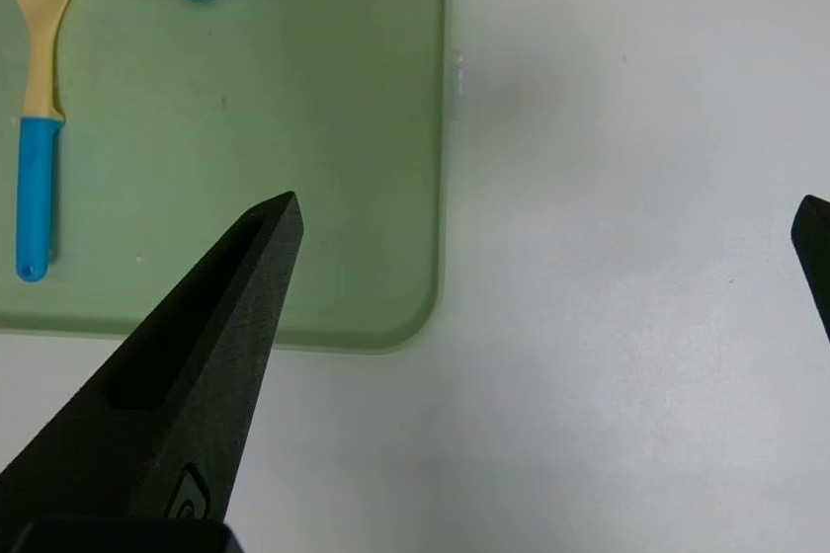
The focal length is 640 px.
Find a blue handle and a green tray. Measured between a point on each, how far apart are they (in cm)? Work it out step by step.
Blue handle: pixel (38, 128), depth ≈ 29.7 cm
Green tray: pixel (249, 96), depth ≈ 30.2 cm
Offset across the image ≈ 9.9 cm
Depth offset = 30.2 - 29.7 = 0.5 cm
Distance = √(offset across the image² + depth offset²) = √(9.9² + 0.5²) = 9.9 cm
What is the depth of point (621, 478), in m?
0.308
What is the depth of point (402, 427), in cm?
31.4
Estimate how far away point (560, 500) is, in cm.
31.2
